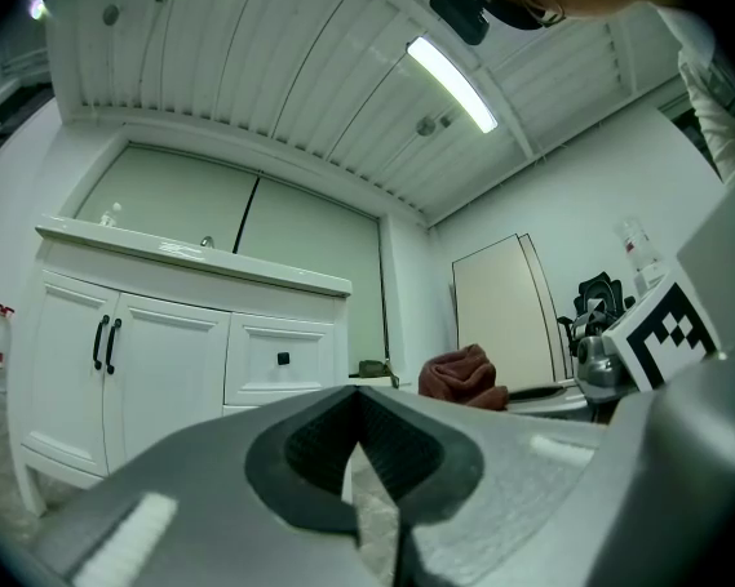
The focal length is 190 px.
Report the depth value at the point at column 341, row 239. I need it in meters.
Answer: 2.325 m.
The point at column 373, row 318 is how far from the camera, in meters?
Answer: 2.235 m.
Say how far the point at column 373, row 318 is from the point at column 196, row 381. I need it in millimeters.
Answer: 1960 mm.
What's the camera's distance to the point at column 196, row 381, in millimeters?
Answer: 331 mm.
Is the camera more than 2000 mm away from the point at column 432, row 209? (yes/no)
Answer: Yes.
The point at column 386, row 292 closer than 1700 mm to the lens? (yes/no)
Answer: No.
